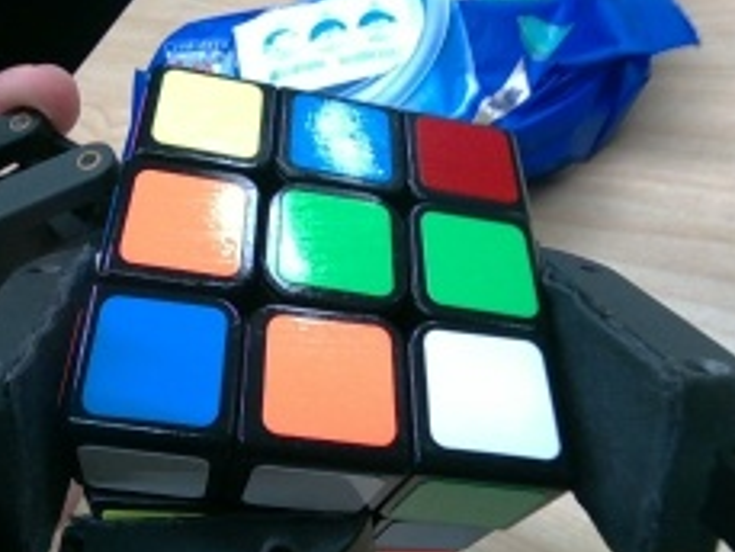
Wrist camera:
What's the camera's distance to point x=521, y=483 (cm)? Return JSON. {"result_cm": 8.1}
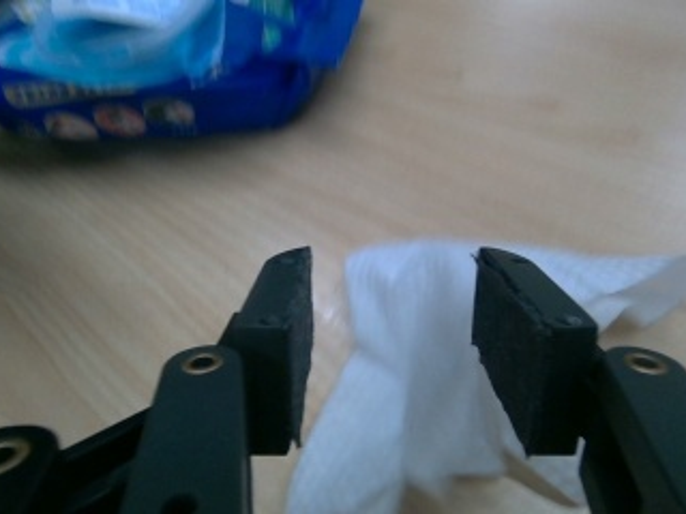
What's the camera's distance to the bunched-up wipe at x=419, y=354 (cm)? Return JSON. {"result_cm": 14.3}
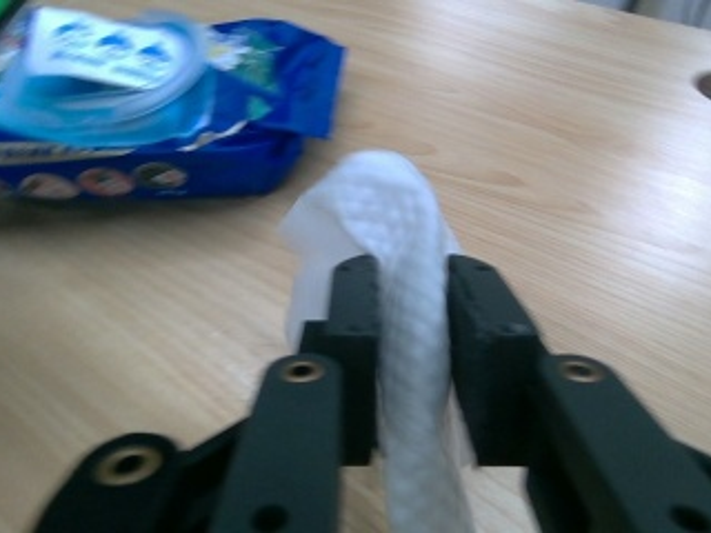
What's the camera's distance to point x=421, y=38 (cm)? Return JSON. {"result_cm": 34.7}
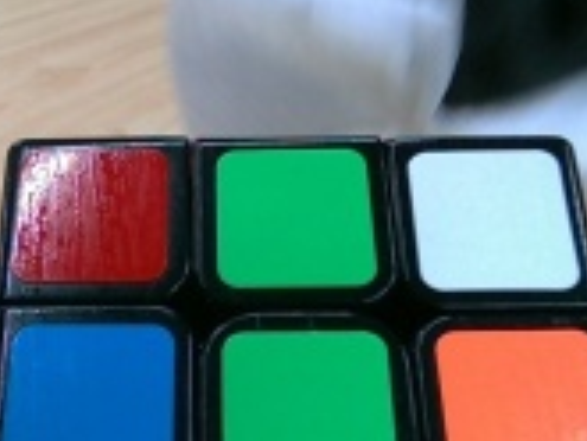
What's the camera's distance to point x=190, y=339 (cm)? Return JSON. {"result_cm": 7.9}
